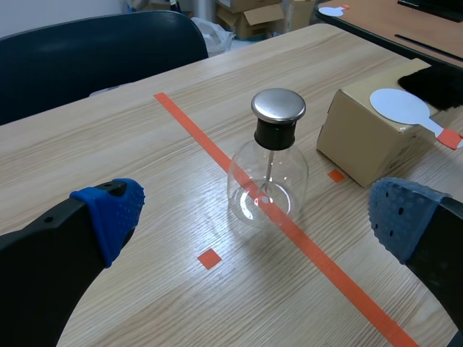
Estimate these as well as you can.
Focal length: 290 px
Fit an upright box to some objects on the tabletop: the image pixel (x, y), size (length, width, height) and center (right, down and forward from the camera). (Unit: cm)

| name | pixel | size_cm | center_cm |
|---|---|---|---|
| clear glass bottle | [268, 168] | [7.7, 6.2, 15.4] | [4.0, -0.3, 30.2] |

